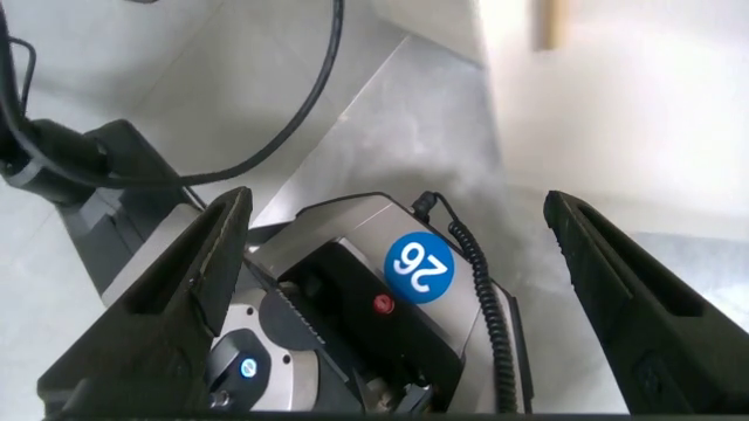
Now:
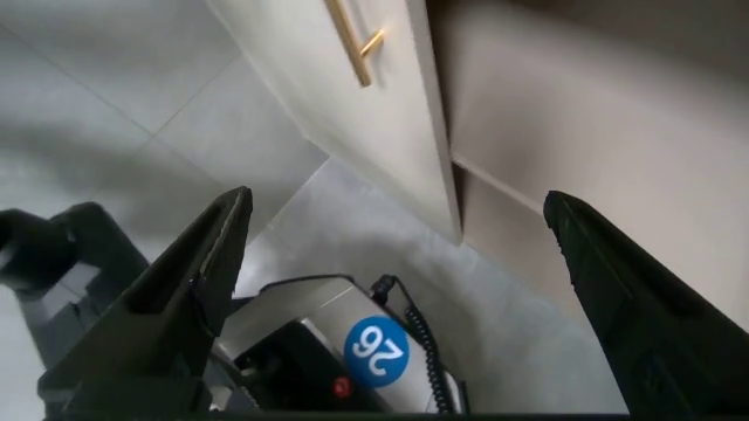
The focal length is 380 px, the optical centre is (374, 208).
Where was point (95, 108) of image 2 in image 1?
out of view
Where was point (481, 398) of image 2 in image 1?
[531, 325]
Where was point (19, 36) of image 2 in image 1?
out of view
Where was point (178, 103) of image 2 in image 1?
out of view
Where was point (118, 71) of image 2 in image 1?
out of view
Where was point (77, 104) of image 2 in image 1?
out of view
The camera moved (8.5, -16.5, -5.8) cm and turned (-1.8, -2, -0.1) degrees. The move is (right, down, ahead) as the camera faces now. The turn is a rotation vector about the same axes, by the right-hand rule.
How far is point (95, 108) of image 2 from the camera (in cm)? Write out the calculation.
Match in image 1: out of view, so can't triangulate
Estimated depth: about 53.3 cm
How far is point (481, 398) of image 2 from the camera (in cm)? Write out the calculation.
Match in image 1: (531, 325)
Lens distortion: small
With the camera's turn undone = (531, 325) rotated by (1.8, 2, 0.1) degrees = (545, 314)
Disparity in y = 314 - 398 = -84 px
Pixels from centre = 314 - 208 = 106 px
Depth = (focal length * move down - pixels from centre * move ahead) / disparity = (380 * (-16.5) - 106 * (-5.8)) / (-84) = (-6270 - (-614.8)) / (-84) = -5655.2 / (-84) = 67.3 cm
